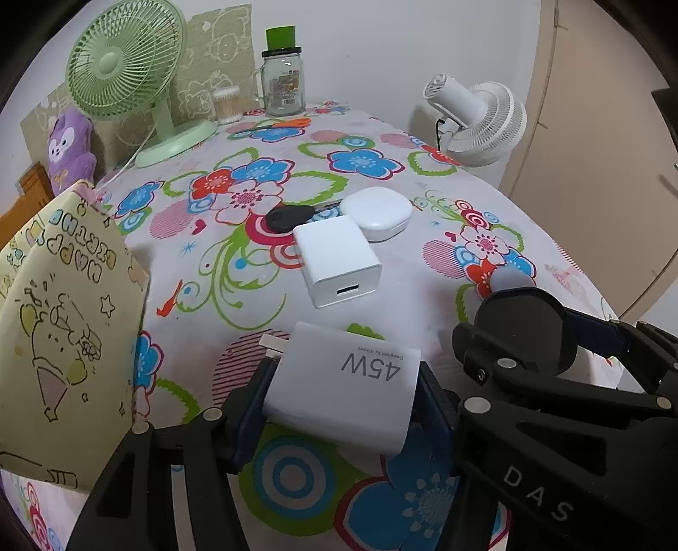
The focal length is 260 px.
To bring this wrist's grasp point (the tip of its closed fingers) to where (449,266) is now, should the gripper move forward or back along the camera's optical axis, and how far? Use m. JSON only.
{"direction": "forward", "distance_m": 0.037}

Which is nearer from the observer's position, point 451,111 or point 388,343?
point 388,343

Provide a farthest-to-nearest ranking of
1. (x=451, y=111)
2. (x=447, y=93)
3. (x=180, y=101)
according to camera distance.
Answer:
(x=451, y=111)
(x=447, y=93)
(x=180, y=101)

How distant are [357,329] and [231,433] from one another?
0.088m

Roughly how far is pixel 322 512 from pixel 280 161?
0.310 meters

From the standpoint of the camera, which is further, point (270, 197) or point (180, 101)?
point (180, 101)

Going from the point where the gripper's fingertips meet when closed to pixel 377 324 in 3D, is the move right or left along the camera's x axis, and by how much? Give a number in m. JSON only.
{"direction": "right", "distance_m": 0.020}

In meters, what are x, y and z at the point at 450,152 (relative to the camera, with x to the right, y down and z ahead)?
(0.298, -0.394, 0.592)

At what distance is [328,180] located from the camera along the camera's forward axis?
0.230 metres

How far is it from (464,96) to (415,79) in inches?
7.03

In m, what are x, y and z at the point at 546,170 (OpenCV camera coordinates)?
(0.856, -0.526, 0.743)

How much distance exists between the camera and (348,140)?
30.0cm

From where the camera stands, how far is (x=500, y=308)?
118mm

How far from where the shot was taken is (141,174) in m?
0.293

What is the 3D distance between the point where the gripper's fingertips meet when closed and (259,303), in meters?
0.060

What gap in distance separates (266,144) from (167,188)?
144mm

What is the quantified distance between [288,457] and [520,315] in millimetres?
135

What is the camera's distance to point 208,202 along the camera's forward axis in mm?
217

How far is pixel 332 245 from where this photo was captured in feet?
0.471

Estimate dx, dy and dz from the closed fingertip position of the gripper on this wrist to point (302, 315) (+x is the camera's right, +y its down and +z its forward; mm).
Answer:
(-22, -24, 14)

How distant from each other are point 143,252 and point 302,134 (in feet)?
0.859

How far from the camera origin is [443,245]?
0.179m

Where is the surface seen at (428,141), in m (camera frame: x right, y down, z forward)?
(0.288, -0.517, 0.725)

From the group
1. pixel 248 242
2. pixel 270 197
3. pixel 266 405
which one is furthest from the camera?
pixel 270 197

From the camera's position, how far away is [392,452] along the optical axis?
84 millimetres

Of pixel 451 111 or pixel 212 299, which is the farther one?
pixel 451 111

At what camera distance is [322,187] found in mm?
223
